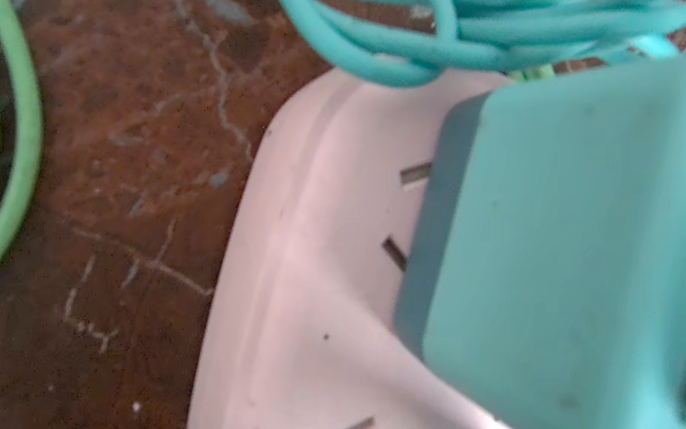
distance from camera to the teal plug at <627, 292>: 4.4 centimeters
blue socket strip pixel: Not in view
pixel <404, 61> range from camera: 7.5 centimeters
